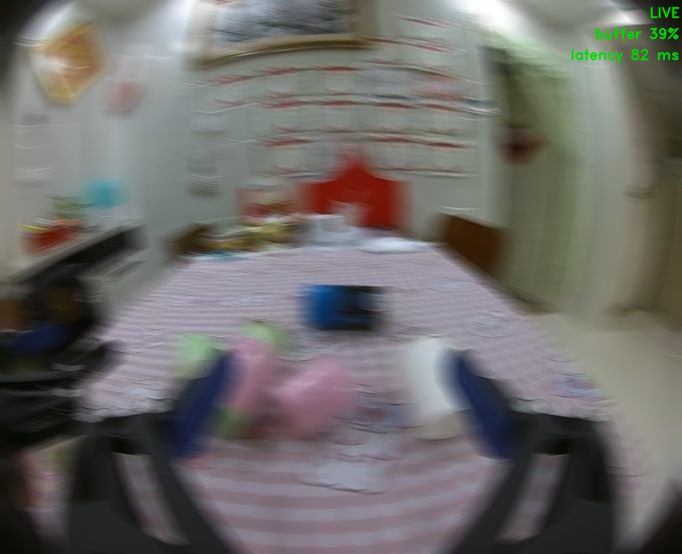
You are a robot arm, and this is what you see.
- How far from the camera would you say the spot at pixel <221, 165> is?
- 1172 millimeters
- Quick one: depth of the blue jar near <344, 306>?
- 367 millimeters
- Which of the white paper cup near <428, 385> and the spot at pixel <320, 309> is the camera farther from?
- The spot at pixel <320, 309>
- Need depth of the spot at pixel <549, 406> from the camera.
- 203 millimeters
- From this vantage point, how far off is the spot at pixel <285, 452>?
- 200 millimeters
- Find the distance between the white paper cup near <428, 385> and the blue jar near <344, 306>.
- 182 millimeters
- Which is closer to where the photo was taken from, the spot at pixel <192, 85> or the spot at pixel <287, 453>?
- The spot at pixel <287, 453>
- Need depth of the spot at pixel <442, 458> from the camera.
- 183 millimeters
